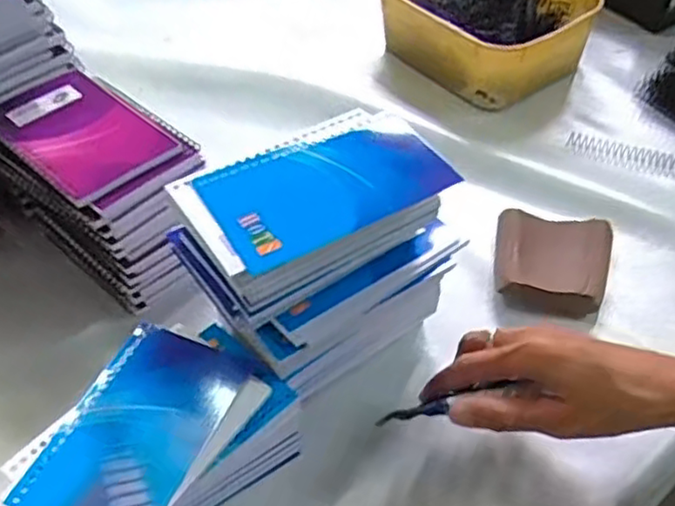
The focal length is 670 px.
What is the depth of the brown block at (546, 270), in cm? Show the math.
Endpoints: (493, 263), (610, 263)
Actual span: about 8.9 cm
Span in the image = 610 - 493 = 117 px
Depth = focal length * actual span / span in the image = 670 * 8.9 / 117 = 51.0 cm
